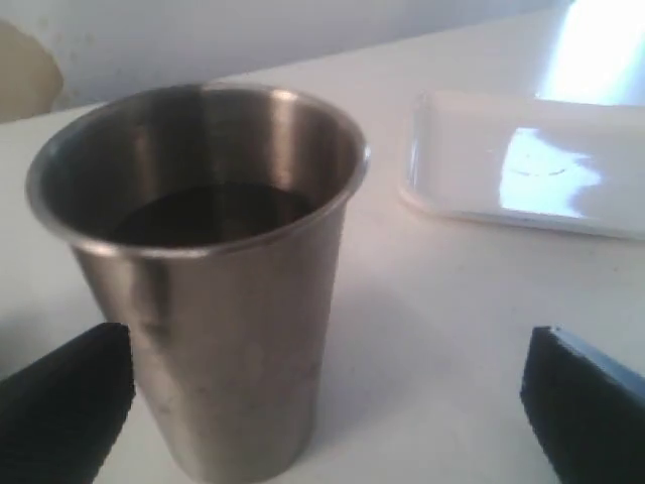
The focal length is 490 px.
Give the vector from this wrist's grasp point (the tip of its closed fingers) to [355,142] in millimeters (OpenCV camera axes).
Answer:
(8, -54, 22)

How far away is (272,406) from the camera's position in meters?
0.165

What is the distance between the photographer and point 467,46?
0.571 meters

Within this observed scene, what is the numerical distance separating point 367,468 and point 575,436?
11.9cm

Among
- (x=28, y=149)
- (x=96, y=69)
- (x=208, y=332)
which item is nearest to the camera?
(x=208, y=332)

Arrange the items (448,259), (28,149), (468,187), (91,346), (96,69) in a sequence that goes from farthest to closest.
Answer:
1. (96,69)
2. (28,149)
3. (468,187)
4. (448,259)
5. (91,346)

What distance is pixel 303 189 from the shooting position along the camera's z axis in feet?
0.547

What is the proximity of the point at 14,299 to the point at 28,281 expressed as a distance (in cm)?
1.5

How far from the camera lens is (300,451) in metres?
0.203

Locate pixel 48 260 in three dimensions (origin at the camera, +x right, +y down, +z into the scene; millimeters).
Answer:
(-163, 24, 300)

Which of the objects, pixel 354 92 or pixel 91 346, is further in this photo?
pixel 354 92

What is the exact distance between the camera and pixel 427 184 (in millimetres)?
355

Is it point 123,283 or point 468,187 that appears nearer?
point 123,283

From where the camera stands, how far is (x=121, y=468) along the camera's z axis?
0.199 meters

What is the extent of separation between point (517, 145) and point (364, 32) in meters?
0.277

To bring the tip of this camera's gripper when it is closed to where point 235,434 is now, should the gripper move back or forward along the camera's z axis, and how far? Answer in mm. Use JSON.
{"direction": "forward", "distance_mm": 47}

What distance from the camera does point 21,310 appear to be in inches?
10.56

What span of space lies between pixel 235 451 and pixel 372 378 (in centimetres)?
8.0

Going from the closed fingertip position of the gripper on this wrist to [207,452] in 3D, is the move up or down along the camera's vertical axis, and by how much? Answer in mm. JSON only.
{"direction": "down", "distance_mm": 49}

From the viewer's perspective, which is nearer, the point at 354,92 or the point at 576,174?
the point at 576,174

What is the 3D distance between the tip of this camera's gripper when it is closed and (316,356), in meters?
0.061

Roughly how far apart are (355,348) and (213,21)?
382 millimetres

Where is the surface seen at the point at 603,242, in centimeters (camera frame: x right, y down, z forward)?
(17.2, 1.4, 30.6)

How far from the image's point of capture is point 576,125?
0.411 m

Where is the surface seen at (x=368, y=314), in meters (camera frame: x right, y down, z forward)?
(0.025, 0.050, 0.265)

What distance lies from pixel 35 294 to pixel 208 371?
18.7 cm

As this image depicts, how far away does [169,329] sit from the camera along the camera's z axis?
12.6cm
